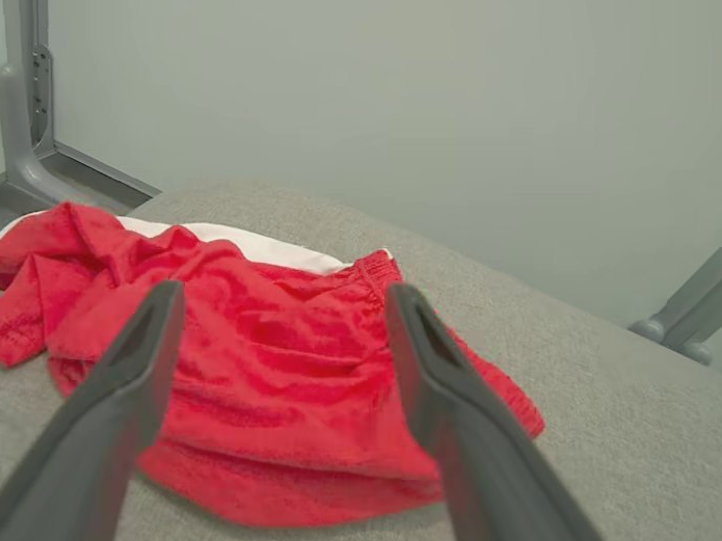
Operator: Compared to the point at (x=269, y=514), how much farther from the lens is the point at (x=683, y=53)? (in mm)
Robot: Depth difference is 382 millimetres.
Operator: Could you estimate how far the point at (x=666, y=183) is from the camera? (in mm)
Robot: Roughly 636 millimetres.
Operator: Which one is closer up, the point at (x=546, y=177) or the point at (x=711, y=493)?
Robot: That would be the point at (x=711, y=493).
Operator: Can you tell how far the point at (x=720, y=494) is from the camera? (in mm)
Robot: The depth is 304 millimetres.
